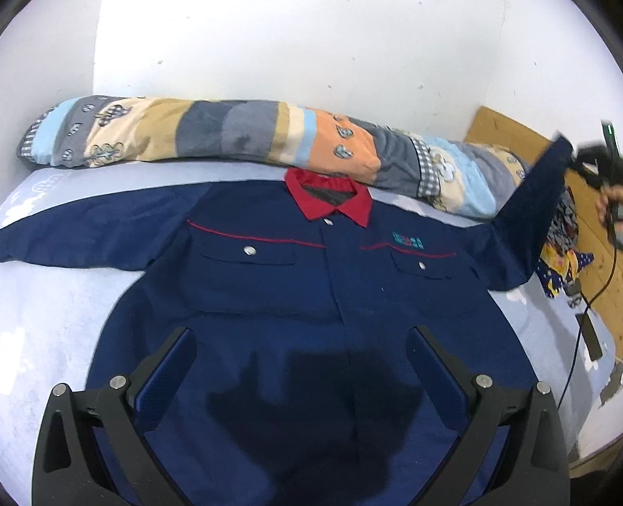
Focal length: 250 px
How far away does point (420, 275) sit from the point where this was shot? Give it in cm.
31.7 cm
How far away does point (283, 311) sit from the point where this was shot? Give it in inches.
9.1 in
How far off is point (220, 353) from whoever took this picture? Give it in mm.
181 mm
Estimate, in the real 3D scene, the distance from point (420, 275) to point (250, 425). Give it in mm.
276 mm
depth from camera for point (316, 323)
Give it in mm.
228 mm
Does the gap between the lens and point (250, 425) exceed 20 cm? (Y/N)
N
